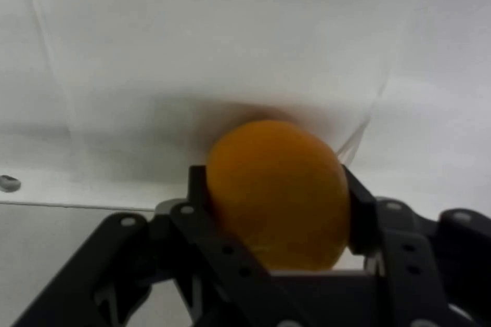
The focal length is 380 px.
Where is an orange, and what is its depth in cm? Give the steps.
Location: (279, 186)
Edge pixels: (210, 195), (348, 195)
Apparent size = 348 − 210 = 138 px
Physical size ≈ 4.9 cm
Depth = focal length × physical size / apparent size = 380 × 4.9 / 138 = 13.5 cm
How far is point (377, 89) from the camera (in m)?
0.156
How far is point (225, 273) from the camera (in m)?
0.088
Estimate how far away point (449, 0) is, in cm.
13.0
